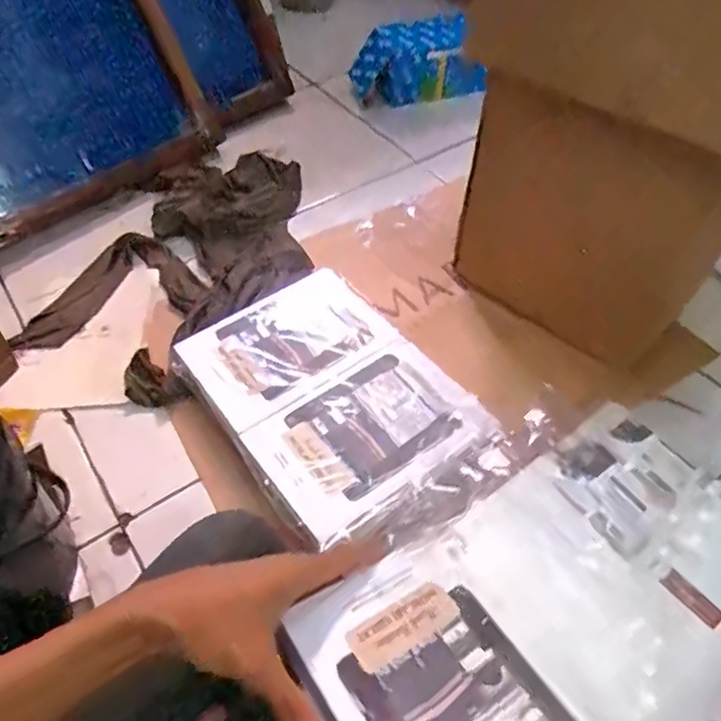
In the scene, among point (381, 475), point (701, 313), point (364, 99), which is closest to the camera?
point (381, 475)

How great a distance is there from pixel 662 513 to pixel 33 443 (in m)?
0.597

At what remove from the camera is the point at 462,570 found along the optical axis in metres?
0.454

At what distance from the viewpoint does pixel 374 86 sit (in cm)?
104.7

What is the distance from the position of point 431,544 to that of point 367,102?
84.2 centimetres

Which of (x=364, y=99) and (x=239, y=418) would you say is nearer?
(x=239, y=418)

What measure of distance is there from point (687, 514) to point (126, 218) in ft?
2.457

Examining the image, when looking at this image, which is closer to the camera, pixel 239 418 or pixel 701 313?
pixel 239 418

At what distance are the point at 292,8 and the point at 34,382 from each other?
647mm

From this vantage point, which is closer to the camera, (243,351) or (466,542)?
(466,542)

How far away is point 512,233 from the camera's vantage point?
0.766m

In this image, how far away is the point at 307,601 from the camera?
402mm

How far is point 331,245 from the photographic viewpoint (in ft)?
2.695

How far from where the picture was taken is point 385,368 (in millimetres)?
646

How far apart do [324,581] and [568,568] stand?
191 millimetres

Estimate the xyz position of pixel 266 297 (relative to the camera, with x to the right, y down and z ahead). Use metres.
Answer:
(-0.108, -0.072, 0.701)

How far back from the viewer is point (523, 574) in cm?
46.0

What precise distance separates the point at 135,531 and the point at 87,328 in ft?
0.866

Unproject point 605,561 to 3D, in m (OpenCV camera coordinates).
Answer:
(0.189, 0.155, 0.473)

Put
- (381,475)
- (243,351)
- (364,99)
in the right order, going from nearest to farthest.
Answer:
(381,475), (243,351), (364,99)

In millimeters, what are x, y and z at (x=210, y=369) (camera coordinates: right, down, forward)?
(-153, 10, 626)

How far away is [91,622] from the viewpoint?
0.331m

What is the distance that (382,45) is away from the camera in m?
0.996
